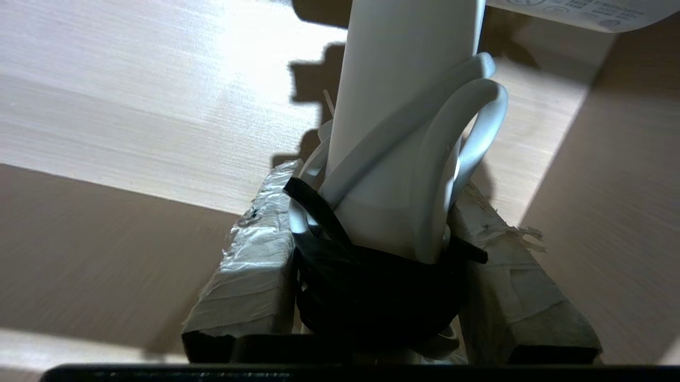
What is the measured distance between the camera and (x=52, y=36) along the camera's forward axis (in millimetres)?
184

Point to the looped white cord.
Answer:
[444,127]

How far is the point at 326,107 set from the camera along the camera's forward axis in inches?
8.28

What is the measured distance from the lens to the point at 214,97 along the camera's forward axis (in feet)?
0.662

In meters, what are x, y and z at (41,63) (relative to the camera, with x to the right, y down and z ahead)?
(-0.165, -0.071, 0.188)

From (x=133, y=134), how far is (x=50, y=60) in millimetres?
54

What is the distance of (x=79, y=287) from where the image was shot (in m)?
0.149

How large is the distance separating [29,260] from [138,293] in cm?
5.3

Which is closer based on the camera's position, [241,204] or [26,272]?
[26,272]

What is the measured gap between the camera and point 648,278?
164 mm

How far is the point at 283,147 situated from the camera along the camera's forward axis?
21.6 cm

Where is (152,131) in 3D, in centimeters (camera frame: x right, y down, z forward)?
(-11.4, -3.6, 20.7)

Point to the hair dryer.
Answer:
(404, 79)

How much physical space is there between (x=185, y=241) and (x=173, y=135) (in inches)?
2.60

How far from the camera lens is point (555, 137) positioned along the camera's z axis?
0.755 feet

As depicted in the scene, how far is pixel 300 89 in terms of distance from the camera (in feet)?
0.669

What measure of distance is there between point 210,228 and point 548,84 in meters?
0.231

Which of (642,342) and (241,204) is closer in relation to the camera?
(642,342)
